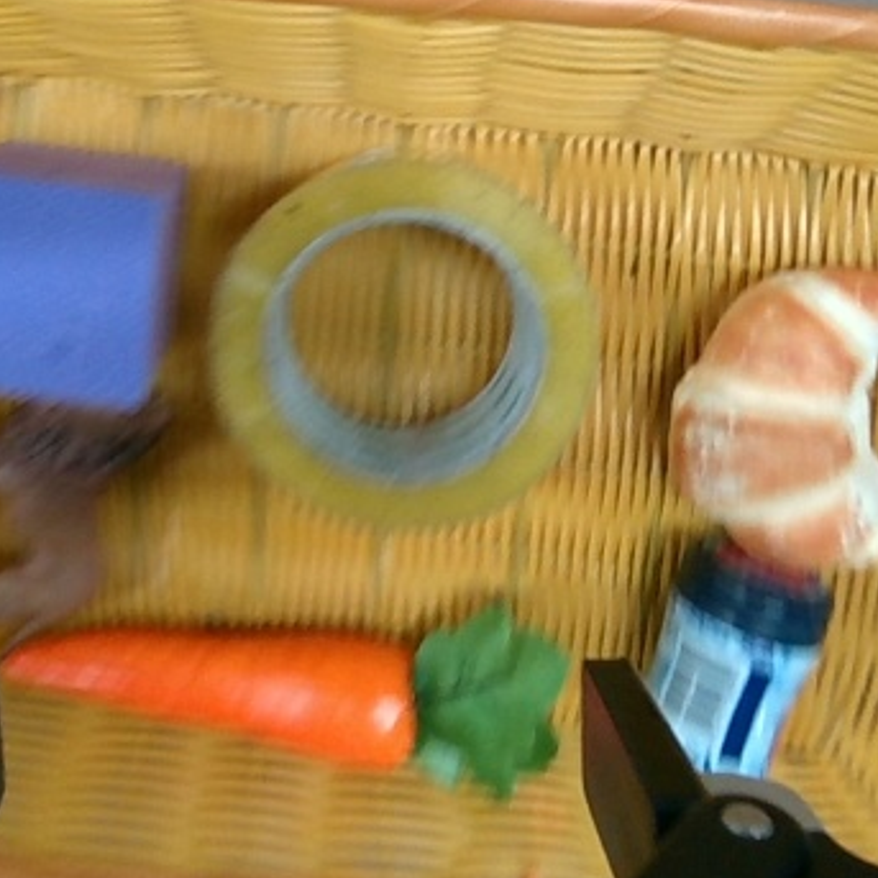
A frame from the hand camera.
the tape at pixel x=405, y=341 depth along approach from fingertips:
7 inches.
end effector lateral offset to the tape at pixel x=405, y=341:
Right by 1 inch.
Own-frame vertical fingertip shift toward the tape at pixel x=405, y=341:
Up.
